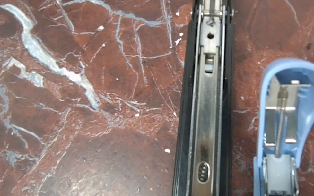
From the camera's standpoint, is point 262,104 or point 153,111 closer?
point 262,104

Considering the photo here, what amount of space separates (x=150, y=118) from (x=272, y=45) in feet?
0.318

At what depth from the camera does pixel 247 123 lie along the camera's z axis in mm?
134

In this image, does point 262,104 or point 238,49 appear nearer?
point 262,104

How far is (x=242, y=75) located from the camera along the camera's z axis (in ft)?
0.460

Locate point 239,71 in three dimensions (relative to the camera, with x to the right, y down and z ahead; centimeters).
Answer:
(5.7, -1.7, 14.1)

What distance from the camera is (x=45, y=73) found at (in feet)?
0.575

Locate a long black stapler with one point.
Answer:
[206, 102]

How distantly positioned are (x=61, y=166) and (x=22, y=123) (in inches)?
1.64

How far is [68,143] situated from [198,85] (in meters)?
0.099

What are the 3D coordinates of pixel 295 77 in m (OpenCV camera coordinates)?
(0.062, -0.008, 0.087)

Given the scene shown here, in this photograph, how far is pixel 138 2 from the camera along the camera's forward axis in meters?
0.169

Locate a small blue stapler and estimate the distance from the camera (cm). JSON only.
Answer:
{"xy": [283, 168], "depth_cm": 11.1}

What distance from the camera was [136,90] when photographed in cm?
15.6

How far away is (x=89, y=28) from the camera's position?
174mm

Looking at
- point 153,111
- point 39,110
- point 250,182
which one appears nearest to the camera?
point 250,182

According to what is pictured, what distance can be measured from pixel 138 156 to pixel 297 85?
10.4 centimetres

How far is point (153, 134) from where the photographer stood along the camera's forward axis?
0.148m

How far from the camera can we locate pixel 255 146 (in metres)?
0.131
